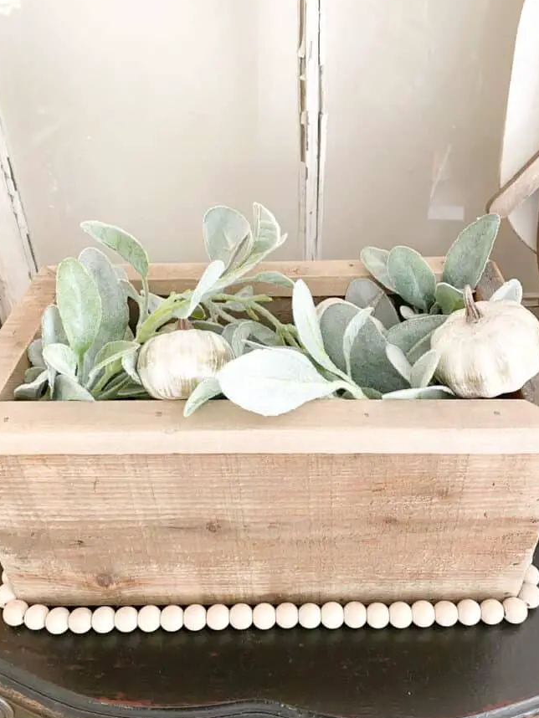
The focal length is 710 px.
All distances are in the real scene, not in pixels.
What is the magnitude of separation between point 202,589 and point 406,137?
0.41m

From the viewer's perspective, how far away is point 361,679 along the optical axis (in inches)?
15.5

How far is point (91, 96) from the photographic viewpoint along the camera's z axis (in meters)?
0.60

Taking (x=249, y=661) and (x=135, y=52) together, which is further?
(x=135, y=52)

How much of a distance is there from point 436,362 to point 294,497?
0.10 m

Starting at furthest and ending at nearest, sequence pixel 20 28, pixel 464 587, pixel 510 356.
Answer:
pixel 20 28
pixel 464 587
pixel 510 356

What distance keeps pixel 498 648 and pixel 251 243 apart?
0.27 metres

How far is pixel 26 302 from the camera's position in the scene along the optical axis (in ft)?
1.48

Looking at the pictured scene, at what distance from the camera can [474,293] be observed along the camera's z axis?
45cm

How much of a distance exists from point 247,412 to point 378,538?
0.11 m

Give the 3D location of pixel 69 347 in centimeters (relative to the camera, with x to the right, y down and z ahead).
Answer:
(-11, -1, 38)

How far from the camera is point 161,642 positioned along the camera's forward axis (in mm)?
413

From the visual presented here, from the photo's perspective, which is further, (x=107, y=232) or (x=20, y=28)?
(x=20, y=28)

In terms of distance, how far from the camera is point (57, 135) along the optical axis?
0.62 m

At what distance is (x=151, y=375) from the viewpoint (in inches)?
14.3

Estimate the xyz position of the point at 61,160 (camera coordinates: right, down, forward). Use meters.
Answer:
(-0.19, -0.18, 0.64)

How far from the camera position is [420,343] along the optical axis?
399 millimetres

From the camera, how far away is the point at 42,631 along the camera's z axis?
0.42m

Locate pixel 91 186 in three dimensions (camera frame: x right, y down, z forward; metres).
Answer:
(-0.16, -0.16, 0.65)

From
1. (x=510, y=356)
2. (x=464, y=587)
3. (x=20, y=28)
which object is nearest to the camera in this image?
(x=510, y=356)

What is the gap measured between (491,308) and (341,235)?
320 millimetres

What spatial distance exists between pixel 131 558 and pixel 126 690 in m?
0.07
